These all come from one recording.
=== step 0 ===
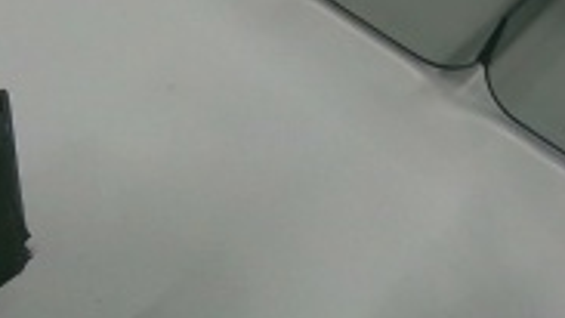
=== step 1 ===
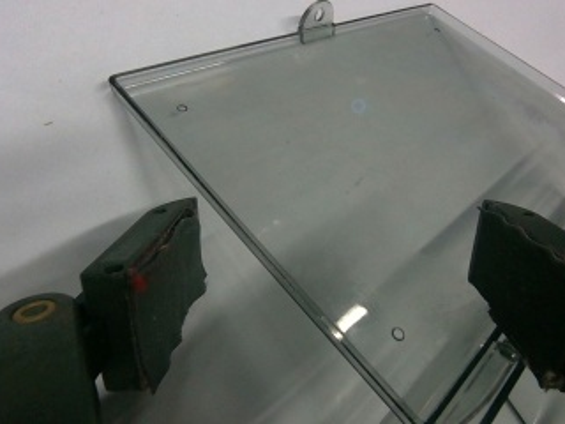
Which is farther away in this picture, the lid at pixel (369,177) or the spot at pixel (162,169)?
The lid at pixel (369,177).
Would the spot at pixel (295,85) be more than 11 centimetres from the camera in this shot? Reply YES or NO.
YES.
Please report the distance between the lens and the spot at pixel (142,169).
About 11.7 centimetres.
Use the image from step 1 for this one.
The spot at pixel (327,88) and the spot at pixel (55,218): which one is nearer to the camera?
The spot at pixel (55,218).
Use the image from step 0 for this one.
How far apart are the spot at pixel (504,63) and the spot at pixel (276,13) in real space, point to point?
About 6.2 centimetres.
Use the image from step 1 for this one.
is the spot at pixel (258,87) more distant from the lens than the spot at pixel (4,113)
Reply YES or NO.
YES.
